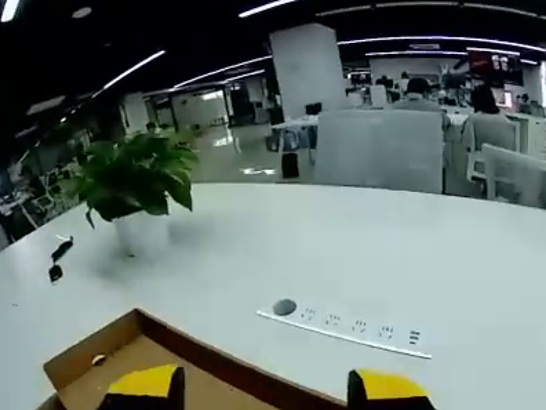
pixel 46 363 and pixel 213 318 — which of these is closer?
pixel 46 363

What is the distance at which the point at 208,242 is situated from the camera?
29.47 inches

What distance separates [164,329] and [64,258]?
79.5cm

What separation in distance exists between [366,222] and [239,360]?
0.541m

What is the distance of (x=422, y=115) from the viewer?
2.774 ft

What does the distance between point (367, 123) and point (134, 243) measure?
83.8cm

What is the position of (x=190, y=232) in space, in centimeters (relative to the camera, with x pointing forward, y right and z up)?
(82.4, -23.9, -7.8)

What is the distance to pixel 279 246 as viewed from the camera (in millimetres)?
663

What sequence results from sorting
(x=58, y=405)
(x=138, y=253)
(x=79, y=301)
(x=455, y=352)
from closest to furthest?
(x=58, y=405) < (x=455, y=352) < (x=79, y=301) < (x=138, y=253)

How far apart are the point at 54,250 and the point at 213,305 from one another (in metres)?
0.868

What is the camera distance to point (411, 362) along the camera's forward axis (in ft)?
1.011

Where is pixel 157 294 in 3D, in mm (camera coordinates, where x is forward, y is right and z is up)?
(547, -238, -182)

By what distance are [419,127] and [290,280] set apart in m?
0.690

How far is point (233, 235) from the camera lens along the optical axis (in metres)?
0.760

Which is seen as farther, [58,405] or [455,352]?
[455,352]

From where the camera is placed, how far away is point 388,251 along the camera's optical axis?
22.26 inches

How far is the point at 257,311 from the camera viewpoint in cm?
46.2

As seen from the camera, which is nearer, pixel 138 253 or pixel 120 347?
pixel 120 347

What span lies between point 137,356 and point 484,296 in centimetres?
53.8

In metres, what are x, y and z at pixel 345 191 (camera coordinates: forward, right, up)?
(0.949, 0.241, 0.049)

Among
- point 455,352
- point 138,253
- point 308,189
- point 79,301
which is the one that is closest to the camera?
point 455,352

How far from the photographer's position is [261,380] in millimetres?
230

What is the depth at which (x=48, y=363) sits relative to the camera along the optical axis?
220 millimetres
